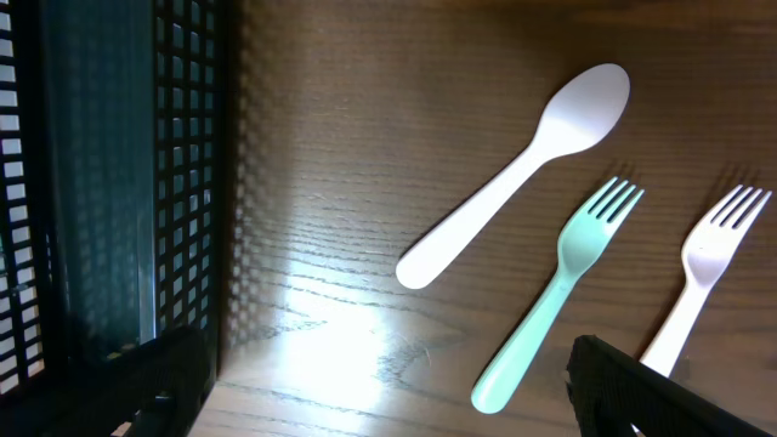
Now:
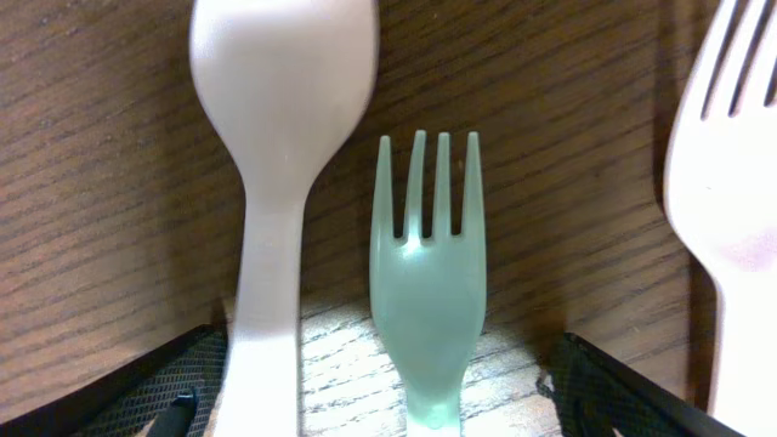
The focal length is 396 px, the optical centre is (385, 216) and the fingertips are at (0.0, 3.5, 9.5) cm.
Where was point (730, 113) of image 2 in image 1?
[720, 225]
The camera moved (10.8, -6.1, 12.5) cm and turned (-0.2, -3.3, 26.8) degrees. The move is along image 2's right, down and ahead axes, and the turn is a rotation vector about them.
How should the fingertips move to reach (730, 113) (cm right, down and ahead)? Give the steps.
In image 1: (720, 225)
Lens distortion: small
With the camera's turn undone = (720, 225) rotated by (0.2, 3.3, -26.8) degrees = (726, 59)
Shift in y = 59 - 113 = -54 px
Pixels from centre = 59 - 216 = -157 px
Depth = (focal length × move down - pixels from centre × move ahead) / shift = (396 × (-6.1) - (-157) × 12.5) / (-54) = (-2415.6 - (-1962.5)) / (-54) = -453.1 / (-54) = 8.4 cm
Right of the camera = (x - centre x) × depth / focal length = (730 - 385) × 8.4 / 396 = 7.3 cm
Down from the camera = (y - centre y) × depth / focal length = (113 - 216) × 8.4 / 396 = -2.2 cm
Offset = (right, down, depth) - fingertips = (7.3, -2.2, 8.4) - (0.0, 3.5, 9.5) = (7.3, -5.7, -1.1) cm
If I closed now, would that point be between the fingertips? no
